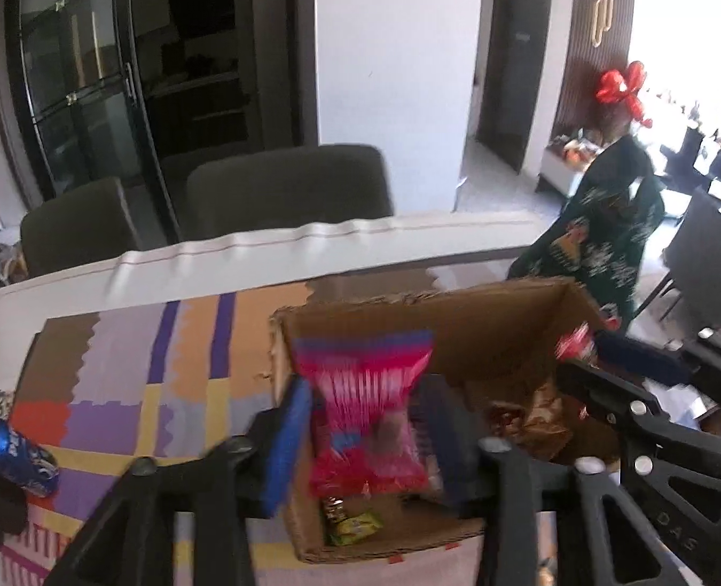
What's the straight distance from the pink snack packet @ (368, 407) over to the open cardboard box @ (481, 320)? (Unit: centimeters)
15.9
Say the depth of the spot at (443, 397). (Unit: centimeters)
9.4
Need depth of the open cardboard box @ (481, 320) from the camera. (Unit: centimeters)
23.6
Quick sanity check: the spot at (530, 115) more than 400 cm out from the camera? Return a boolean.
False
